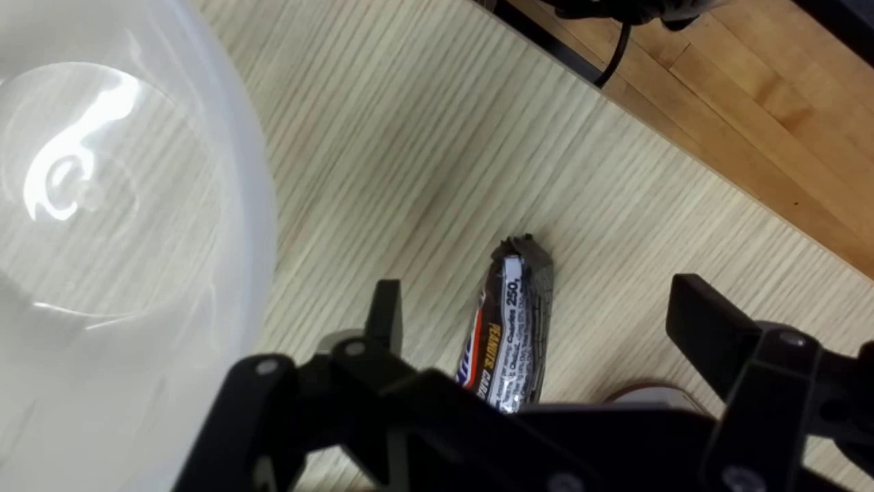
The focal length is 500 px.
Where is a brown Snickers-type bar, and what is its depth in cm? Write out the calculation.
Pixel: (509, 335)
Edges: (475, 314), (549, 329)
Size in the image = √((549 - 475)² + (329 - 314)²) = 76 px
True size ≈ 2.9 cm
Distance from the camera = focal length · true size / size in the image = 500 · 2.9 / 76 = 19.1 cm
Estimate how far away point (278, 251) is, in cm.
21.1
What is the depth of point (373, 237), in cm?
21.1
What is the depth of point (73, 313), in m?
0.216
